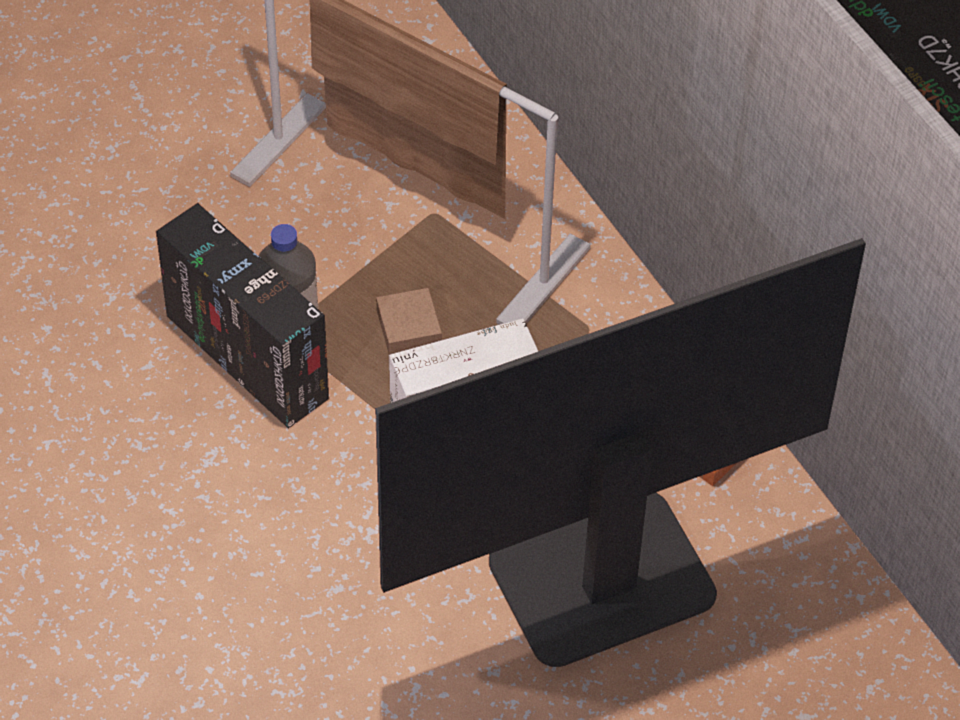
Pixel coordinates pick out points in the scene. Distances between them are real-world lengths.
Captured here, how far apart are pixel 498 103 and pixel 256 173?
16.85 inches

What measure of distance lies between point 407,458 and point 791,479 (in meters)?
0.623

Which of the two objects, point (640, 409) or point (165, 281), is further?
point (165, 281)

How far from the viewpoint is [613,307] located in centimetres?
323.3

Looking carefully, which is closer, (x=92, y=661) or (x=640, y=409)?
(x=640, y=409)

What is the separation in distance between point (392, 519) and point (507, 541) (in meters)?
0.179

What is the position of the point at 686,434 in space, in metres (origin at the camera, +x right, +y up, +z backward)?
(0.217, -0.078, -2.830)

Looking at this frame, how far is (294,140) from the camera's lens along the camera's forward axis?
3.377 m

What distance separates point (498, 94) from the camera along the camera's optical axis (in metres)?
3.019

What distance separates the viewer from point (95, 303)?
322.5cm

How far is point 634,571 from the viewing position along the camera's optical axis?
116.43 inches

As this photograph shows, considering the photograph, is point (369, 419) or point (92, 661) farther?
point (369, 419)

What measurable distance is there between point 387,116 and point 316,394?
0.353 m

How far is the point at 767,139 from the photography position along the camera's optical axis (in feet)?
11.226

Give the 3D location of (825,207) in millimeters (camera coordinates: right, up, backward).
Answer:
(430, 190, -3356)

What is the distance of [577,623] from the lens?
116.54 inches

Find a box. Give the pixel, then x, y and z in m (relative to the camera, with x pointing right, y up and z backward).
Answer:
(408, 320), at (-0.084, 0.047, -3.181)

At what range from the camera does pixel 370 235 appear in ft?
10.803
